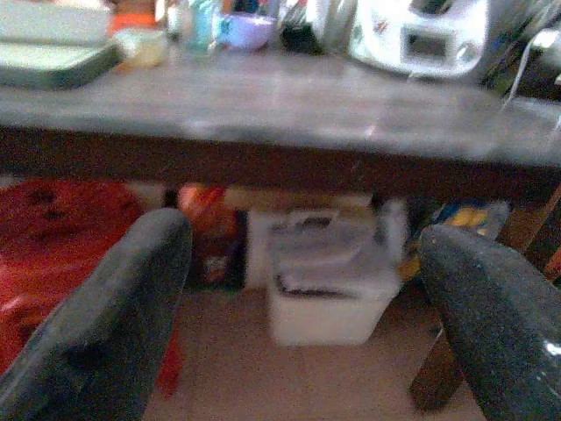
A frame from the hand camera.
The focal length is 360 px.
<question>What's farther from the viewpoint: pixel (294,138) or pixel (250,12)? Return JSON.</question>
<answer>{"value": "pixel (250,12)"}</answer>
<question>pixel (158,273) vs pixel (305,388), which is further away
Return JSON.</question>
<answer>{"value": "pixel (305,388)"}</answer>
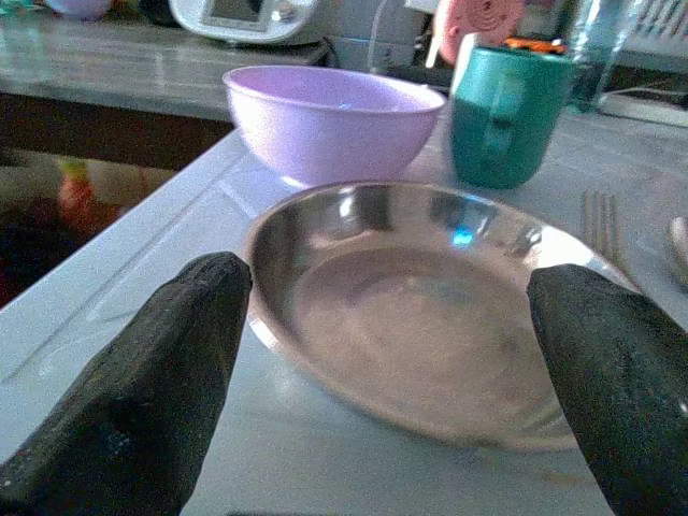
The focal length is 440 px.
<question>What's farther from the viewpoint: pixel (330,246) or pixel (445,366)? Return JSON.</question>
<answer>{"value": "pixel (330,246)"}</answer>
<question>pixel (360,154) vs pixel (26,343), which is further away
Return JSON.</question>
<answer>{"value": "pixel (360,154)"}</answer>
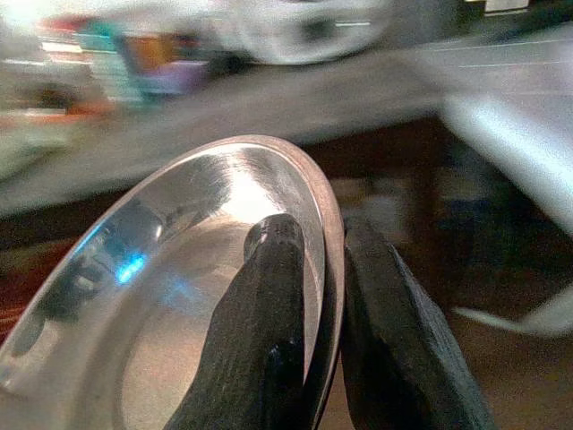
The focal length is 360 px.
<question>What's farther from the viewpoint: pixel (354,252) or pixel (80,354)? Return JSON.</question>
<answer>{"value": "pixel (80,354)"}</answer>
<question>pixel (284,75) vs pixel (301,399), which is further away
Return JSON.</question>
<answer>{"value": "pixel (284,75)"}</answer>
